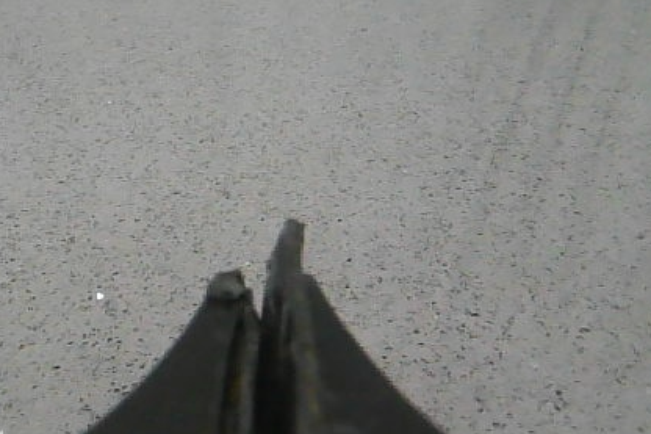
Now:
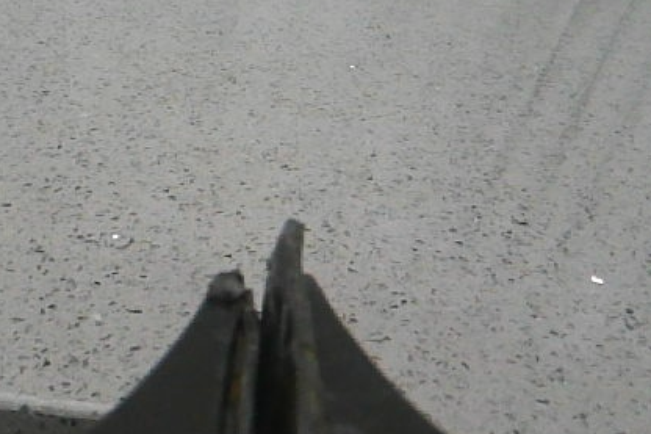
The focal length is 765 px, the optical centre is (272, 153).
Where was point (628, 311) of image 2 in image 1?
[561, 392]
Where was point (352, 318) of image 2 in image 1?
hidden
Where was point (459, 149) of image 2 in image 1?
[425, 240]
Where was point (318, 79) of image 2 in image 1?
[302, 178]
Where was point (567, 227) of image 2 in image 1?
[515, 311]
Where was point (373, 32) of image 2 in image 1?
[348, 111]
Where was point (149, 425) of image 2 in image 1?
on the gripper
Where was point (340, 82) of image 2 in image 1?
[321, 179]
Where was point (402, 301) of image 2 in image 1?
hidden
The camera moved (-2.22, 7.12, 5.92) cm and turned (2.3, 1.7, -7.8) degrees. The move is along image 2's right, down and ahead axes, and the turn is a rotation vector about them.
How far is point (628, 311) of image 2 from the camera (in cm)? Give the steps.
Match in image 1: (561, 392)
Lens distortion: small
Corrected for the turn = (561, 392) rotated by (-2.3, -1.7, 7.8) degrees = (502, 459)
Parallax in y = 459 - 311 = 148 px
Pixels from centre = 459 - 153 = 306 px
Depth = (focal length * move down - pixels from centre * move ahead) / parallax = (765 * 7.12 - 306 * 5.92) / 148 = (5446.8 - 1811.52) / 148 = 3635.28 / 148 = 24.6 cm
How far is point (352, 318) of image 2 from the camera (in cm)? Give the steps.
Match in image 1: hidden, so can't triangulate
Depth by eye ≈ 22.6 cm
